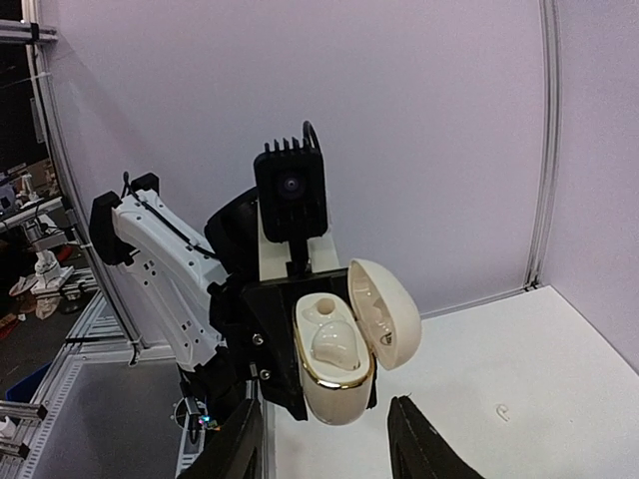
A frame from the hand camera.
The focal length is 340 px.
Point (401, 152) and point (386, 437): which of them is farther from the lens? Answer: point (401, 152)
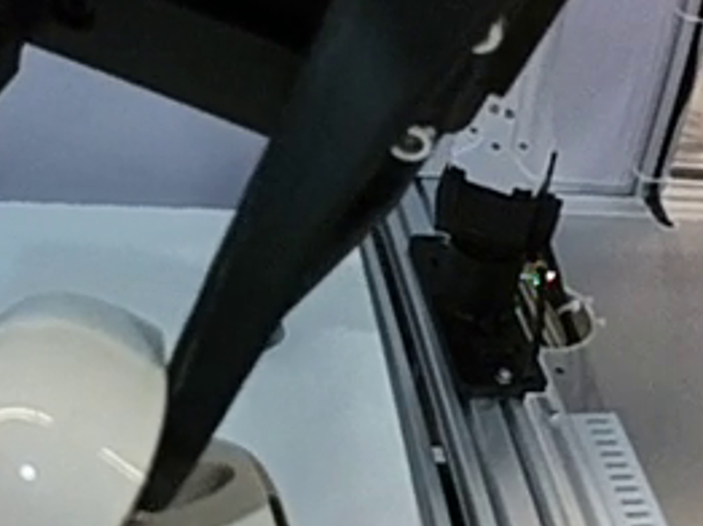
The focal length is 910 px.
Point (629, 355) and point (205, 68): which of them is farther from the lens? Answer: point (629, 355)
